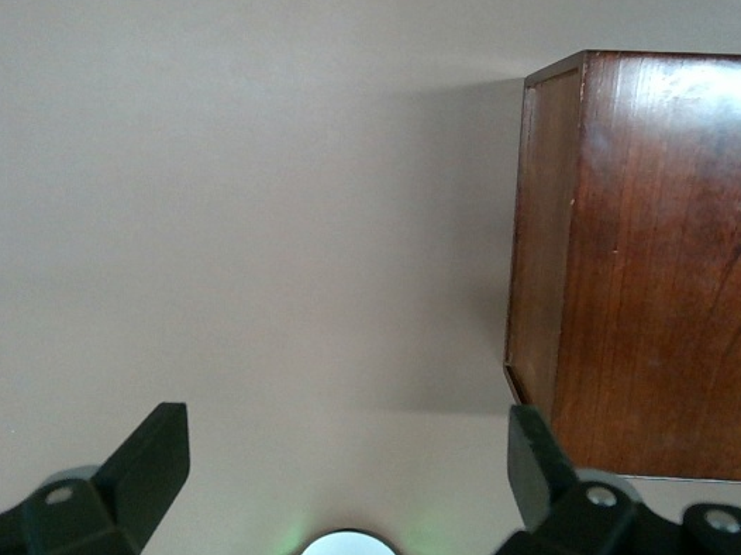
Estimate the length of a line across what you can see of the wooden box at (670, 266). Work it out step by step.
Physical size ≈ 33.7 cm
Edges: (664, 474), (678, 54)
Size in pixels = √((678 − 664)² + (474 − 54)²) = 420 px
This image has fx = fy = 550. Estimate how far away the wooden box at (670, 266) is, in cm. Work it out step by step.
Depth = focal length × physical size / size in pixels = 550 × 33.7 / 420 = 44.1 cm
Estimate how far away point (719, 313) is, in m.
0.427
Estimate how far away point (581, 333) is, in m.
0.435
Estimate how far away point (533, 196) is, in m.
0.547
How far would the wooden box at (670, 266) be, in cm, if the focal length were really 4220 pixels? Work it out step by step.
Depth = focal length × physical size / size in pixels = 4220 × 33.7 / 420 = 338.6 cm
